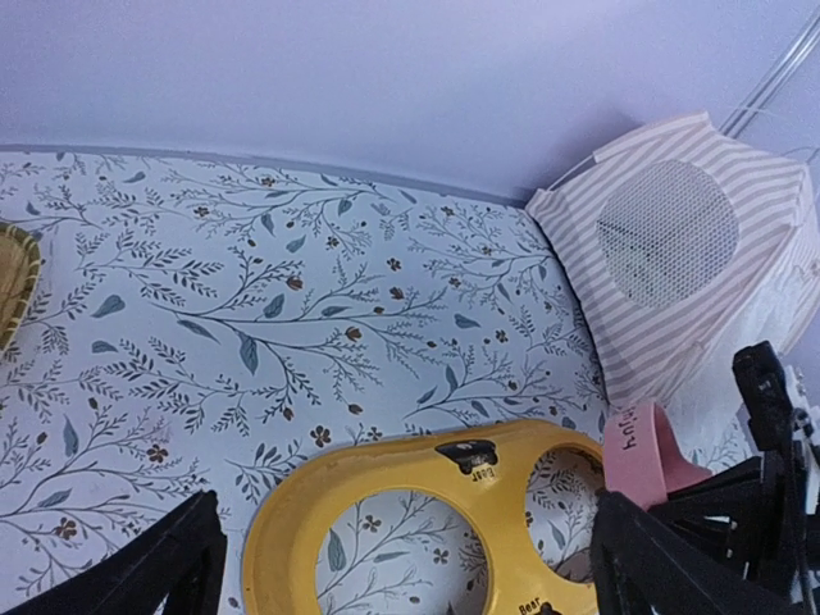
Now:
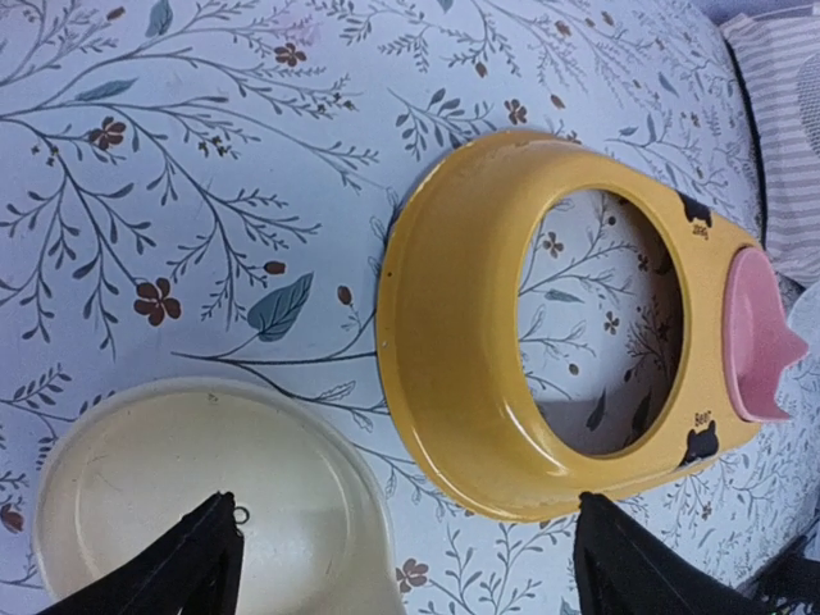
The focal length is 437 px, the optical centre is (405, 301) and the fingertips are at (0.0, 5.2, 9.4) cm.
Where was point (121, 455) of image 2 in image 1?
out of view
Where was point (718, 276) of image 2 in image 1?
[513, 501]
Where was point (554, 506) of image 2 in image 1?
out of view
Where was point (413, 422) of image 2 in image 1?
out of view
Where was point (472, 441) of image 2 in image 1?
out of view
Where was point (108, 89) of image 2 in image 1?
[56, 498]
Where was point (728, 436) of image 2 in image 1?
[572, 604]
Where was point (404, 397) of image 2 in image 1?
out of view
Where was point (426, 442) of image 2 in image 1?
out of view
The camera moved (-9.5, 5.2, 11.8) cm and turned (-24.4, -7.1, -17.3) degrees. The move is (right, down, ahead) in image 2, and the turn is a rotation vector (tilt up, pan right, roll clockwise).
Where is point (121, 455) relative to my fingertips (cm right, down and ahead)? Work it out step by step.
Match in image 1: out of view, so can't triangulate
Depth ≈ 13.1 cm
Right of the camera ≈ -10.5 cm
Down from the camera ≈ 5.7 cm
Offset = (right, down, depth) - fingertips = (-10.5, 5.7, 13.1) - (0.0, 5.2, 9.4) = (-10.5, 0.5, 3.7) cm
Would closing now pinch that exact spot? no
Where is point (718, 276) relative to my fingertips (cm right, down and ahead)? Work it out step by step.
Match in image 1: (513, 501)
Lens distortion: too large to triangulate
Depth ≈ 22.8 cm
Right of the camera ≈ 19.7 cm
Down from the camera ≈ -1.6 cm
Offset = (right, down, depth) - fingertips = (19.7, -1.6, 22.8) - (0.0, 5.2, 9.4) = (19.7, -6.8, 13.4) cm
Would closing now pinch that exact spot? no
